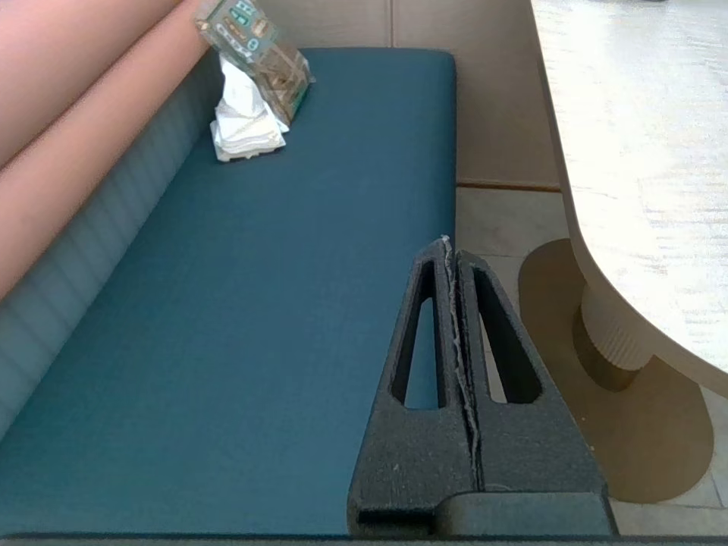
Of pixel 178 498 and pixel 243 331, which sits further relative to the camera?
pixel 243 331

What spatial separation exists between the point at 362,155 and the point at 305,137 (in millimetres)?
142

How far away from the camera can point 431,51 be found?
4.474ft

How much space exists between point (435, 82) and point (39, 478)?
110.4 cm

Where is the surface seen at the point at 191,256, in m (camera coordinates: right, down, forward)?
(-0.280, -0.027, 0.828)

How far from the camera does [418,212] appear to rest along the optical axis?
0.872 metres

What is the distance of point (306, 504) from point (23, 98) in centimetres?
55.6

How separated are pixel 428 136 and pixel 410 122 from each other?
6.6 centimetres

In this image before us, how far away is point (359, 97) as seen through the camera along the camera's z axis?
46.20 inches

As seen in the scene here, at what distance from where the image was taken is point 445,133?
42.22 inches

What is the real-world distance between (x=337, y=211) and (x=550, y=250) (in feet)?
2.680

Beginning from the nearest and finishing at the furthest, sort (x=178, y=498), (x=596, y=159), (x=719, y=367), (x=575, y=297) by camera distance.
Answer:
1. (x=719, y=367)
2. (x=596, y=159)
3. (x=178, y=498)
4. (x=575, y=297)

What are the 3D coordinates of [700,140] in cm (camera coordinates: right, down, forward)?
(31.9, -12.6, 44.0)

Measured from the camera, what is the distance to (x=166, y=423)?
619 millimetres

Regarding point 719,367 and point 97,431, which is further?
point 97,431

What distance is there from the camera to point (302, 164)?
0.990 metres

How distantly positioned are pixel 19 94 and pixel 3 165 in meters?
0.083

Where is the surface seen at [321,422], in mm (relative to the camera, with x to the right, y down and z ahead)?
(-50, 183, 606)

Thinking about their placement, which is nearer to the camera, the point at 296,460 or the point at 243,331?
the point at 296,460

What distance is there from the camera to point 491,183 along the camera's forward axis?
5.540ft

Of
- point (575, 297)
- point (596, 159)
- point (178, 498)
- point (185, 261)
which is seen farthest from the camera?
point (575, 297)

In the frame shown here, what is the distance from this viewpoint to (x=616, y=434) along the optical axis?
1044 mm

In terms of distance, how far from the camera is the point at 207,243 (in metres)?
0.846
